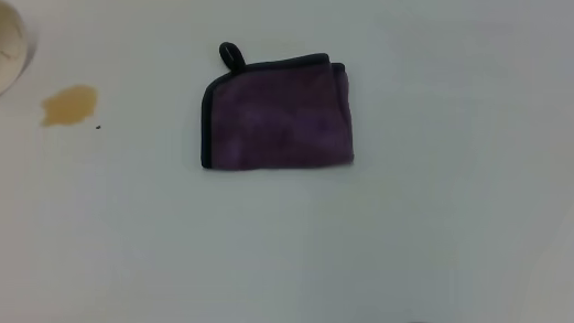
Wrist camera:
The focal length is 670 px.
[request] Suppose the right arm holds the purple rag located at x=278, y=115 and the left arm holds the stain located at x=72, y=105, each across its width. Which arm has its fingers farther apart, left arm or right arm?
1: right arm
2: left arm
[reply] 1
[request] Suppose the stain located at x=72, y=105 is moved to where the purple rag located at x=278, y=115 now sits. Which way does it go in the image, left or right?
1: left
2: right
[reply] 2
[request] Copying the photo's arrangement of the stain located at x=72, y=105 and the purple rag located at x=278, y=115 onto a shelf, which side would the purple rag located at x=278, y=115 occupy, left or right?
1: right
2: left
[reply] 1
